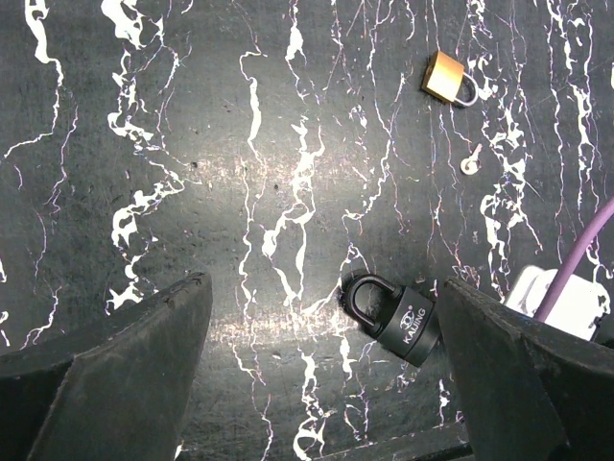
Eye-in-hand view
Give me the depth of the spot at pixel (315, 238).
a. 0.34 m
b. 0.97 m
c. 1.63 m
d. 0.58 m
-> a
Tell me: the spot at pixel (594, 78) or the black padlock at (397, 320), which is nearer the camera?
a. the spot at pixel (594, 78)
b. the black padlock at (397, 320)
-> b
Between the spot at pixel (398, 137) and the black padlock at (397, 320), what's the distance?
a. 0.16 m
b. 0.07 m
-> a
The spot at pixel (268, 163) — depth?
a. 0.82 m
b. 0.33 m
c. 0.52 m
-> b
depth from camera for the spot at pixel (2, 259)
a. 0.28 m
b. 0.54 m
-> a
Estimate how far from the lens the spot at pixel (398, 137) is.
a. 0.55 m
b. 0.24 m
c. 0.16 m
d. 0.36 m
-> d
